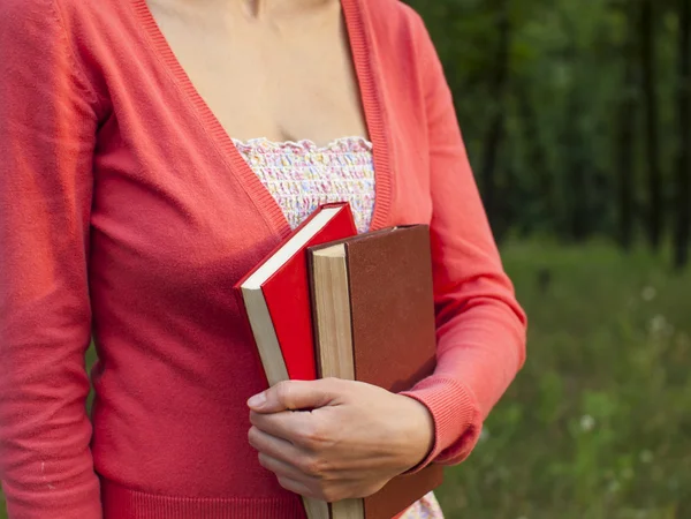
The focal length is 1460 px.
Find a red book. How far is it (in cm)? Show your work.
Location: (290, 295)
Endpoints: (270, 383), (323, 205)
Span in the image = √((323 - 270)² + (383 - 205)²) = 186 px
Real span ≈ 13.0 cm
Distance from the camera = focal length × real span / span in the image = 1460 × 13.0 / 186 = 102.0 cm
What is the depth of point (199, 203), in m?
1.081
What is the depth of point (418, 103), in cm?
125.6
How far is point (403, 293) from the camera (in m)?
1.151
